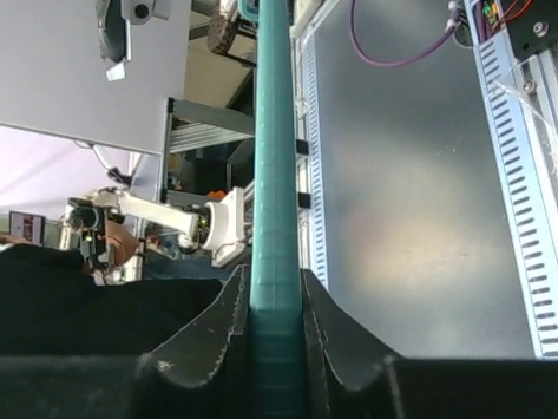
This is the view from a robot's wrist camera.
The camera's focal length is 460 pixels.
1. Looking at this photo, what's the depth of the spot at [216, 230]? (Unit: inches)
41.0 in.
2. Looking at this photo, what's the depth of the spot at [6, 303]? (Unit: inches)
35.5 in.
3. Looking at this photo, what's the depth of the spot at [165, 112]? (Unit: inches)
93.4 in.
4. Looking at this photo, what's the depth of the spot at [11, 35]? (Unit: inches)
82.4 in.
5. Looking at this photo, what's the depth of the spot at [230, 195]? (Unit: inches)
42.1 in.
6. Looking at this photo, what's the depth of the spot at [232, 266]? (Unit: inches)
43.5 in.
